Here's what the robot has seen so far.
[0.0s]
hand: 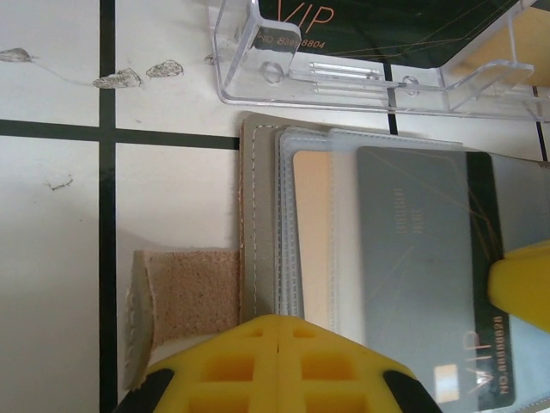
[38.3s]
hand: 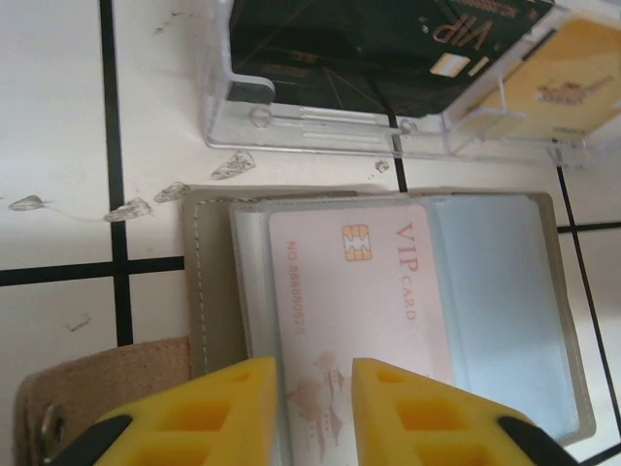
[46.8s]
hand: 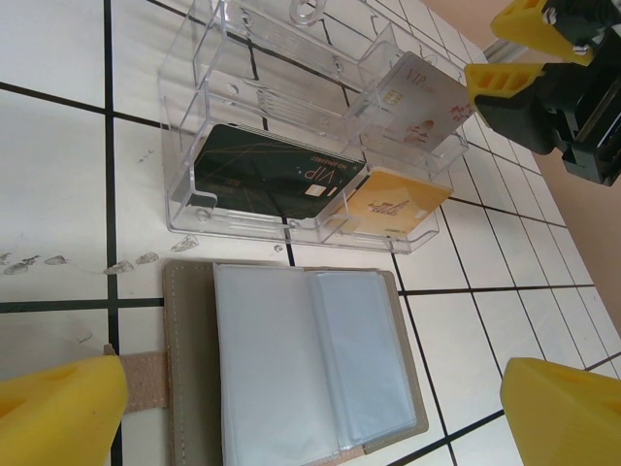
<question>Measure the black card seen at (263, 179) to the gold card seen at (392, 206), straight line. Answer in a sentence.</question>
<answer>Between the black card seen at (263, 179) and the gold card seen at (392, 206), the distance is 10.5 cm.</answer>
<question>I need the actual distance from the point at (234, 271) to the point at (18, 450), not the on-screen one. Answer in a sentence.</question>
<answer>The vector from the point at (234, 271) to the point at (18, 450) has a length of 13.1 cm.</answer>
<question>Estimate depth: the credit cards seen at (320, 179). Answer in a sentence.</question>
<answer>The depth of the credit cards seen at (320, 179) is 21.6 cm.</answer>
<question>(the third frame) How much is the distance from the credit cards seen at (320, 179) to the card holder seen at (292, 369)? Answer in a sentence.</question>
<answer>Measured in 3D, the distance from the credit cards seen at (320, 179) to the card holder seen at (292, 369) is 10.2 cm.</answer>
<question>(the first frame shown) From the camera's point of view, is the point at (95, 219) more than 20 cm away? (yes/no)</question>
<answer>no</answer>
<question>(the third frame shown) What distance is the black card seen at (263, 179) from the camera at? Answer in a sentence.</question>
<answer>In camera coordinates, the black card seen at (263, 179) has a depth of 20.0 cm.</answer>
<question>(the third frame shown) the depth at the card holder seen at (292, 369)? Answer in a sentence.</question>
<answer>Looking through the camera, the card holder seen at (292, 369) is about 18.9 cm away.</answer>
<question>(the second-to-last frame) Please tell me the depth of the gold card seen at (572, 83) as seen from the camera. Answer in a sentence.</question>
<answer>The gold card seen at (572, 83) has a depth from the camera of 14.8 cm.</answer>
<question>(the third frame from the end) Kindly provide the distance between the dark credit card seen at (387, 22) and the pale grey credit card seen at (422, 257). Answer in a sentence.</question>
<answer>Taking depth into account, the dark credit card seen at (387, 22) and the pale grey credit card seen at (422, 257) are 7.7 cm apart.</answer>
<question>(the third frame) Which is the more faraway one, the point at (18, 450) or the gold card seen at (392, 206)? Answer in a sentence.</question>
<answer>Comparing how far the point at (18, 450) and the gold card seen at (392, 206) are from the camera, the farther is the gold card seen at (392, 206).</answer>
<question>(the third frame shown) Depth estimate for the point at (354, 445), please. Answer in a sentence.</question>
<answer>The range from the camera to the point at (354, 445) is 19.3 cm.</answer>
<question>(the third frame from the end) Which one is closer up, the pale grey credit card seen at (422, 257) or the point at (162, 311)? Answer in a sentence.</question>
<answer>Between the point at (162, 311) and the pale grey credit card seen at (422, 257), the nearer to the camera turns out to be the point at (162, 311).</answer>
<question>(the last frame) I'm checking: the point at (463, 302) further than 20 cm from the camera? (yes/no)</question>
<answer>yes</answer>
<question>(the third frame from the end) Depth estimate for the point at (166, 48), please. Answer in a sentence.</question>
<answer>From the lens, the point at (166, 48) is about 9.9 cm away.</answer>
